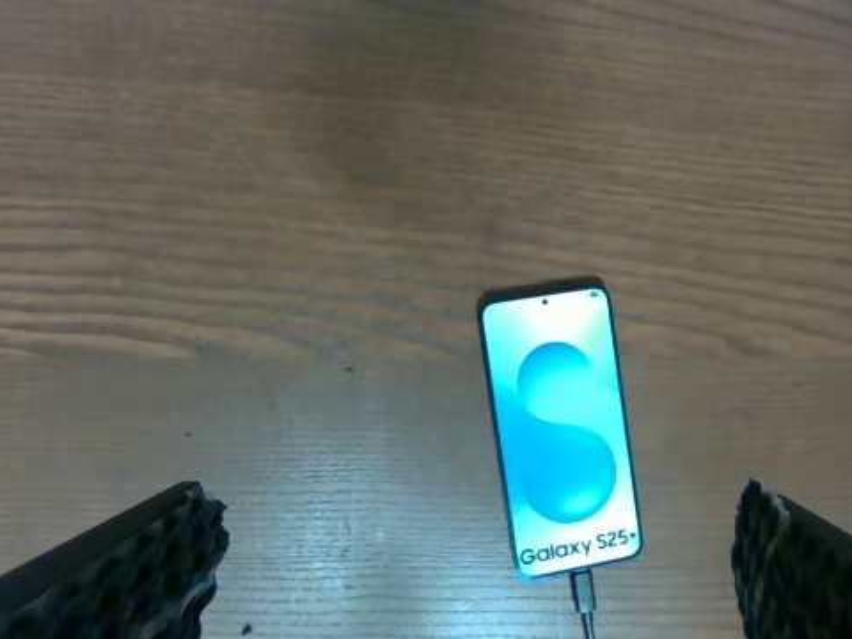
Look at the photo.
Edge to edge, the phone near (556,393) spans 7.4 cm.
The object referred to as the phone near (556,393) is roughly 16.0 cm long.
